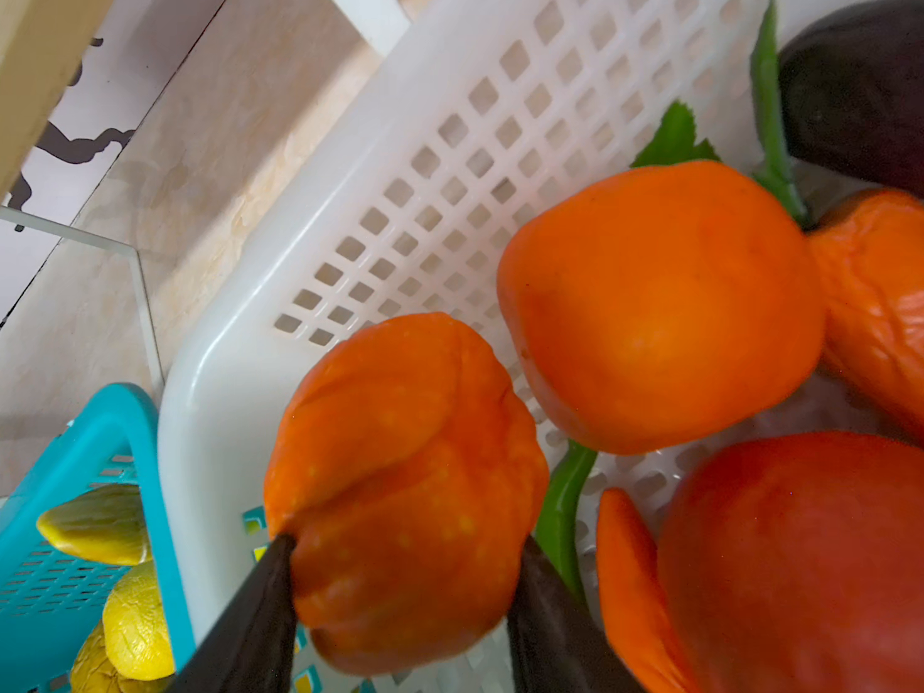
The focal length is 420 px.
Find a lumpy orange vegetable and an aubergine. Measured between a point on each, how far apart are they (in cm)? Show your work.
Lumpy orange vegetable: at (407, 471), depth: about 7.8 cm
Aubergine: at (901, 73), depth: about 9.5 cm
Offset across the image: about 13.6 cm
Depth offset = 9.5 - 7.8 = 1.7 cm
Total distance = sqrt(offset across the image^2 + depth offset^2) = sqrt(13.6^2 + 1.7^2) = 13.7 cm
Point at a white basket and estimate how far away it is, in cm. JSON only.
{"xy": [516, 100], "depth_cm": 11.1}
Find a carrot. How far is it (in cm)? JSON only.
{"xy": [892, 277], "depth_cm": 9.8}
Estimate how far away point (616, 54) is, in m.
0.112
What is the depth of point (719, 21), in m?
0.115
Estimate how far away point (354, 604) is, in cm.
7.5
